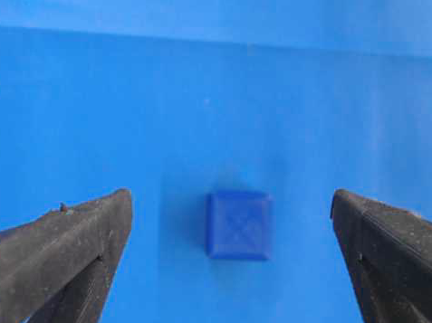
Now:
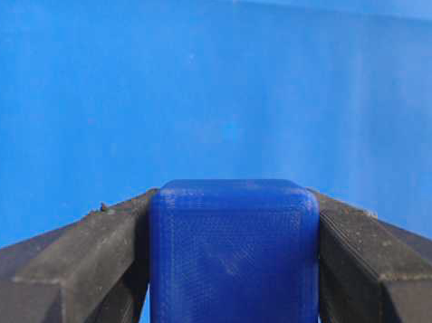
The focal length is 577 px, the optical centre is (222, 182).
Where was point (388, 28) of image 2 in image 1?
[402, 67]
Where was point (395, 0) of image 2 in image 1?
[409, 38]
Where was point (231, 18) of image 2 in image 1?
[243, 60]
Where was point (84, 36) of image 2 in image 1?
[94, 81]
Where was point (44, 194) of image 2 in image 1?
hidden
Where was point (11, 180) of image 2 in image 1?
hidden
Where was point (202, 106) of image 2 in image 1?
[215, 150]
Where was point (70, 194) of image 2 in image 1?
hidden
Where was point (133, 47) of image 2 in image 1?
[144, 91]
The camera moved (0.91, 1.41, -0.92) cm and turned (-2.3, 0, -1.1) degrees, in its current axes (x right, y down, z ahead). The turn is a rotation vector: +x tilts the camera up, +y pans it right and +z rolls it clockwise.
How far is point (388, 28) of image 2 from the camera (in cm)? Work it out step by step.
Same point in image 1: (402, 67)
Lens distortion: small
Corrected for the turn = (402, 67) rotated by (2.3, 0, 1.1) degrees = (406, 46)
Parallax in x = 406 - 388 = 18 px
Pixels from centre = 406 - 222 = 184 px
Depth = (focal length × move right - pixels from centre × move ahead) / parallax = (577 × 0.91 - 184 × (-0.92)) / 18 = (525.07 - (-169.28)) / 18 = 694.35 / 18 = 38.6 cm
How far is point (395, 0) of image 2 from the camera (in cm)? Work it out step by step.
Same point in image 1: (409, 38)
Lens distortion: small
Corrected for the turn = (409, 38) rotated by (2.3, 0, 1.1) degrees = (414, 17)
Parallax in x = 414 - 395 = 19 px
Pixels from centre = 414 - 222 = 192 px
Depth = (focal length × move right - pixels from centre × move ahead) / parallax = (577 × 0.91 - 192 × (-0.92)) / 19 = (525.07 - (-176.64)) / 19 = 701.71 / 19 = 36.9 cm
